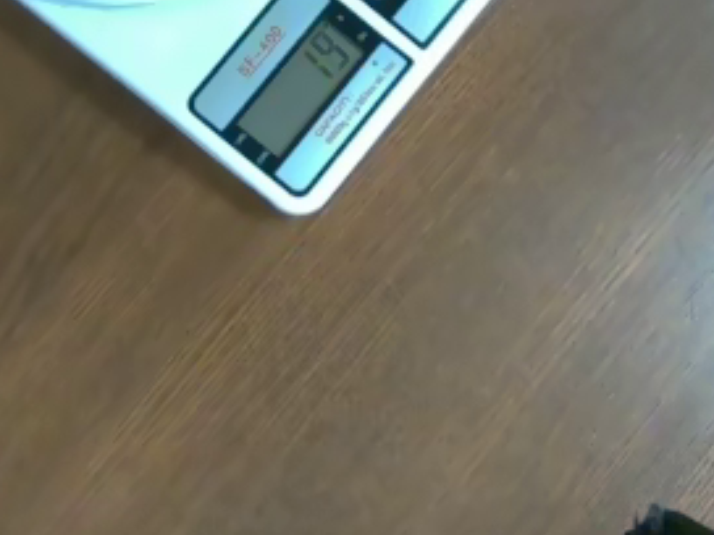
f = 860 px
how far between pixel (221, 281) and pixel (534, 478)
Answer in millimetres. No need to be exact.
Answer: ~136 millimeters
Tell me the distance from the viewpoint to pixel (190, 87). Answer in millimetres. No need to be exact.
Answer: ~308 millimeters
Give me the range from the camera to pixel (647, 245). Answer in millimetres. No need to be exact.
Answer: ~339 millimeters
Let me know the depth of pixel (30, 371). Answer in millimetres. No need to be exact.
Answer: ~312 millimeters
Camera-to-pixel (389, 441) range in millimetres? No need to be exact.
Answer: ~322 millimeters
Report the depth value at pixel (221, 281). Answer in millimetres. No need to be exact.
Answer: ~323 millimeters
how far away is pixel (103, 187) from the camera in this shot
Answer in millimetres. No need to be exact.
Answer: ~323 millimeters
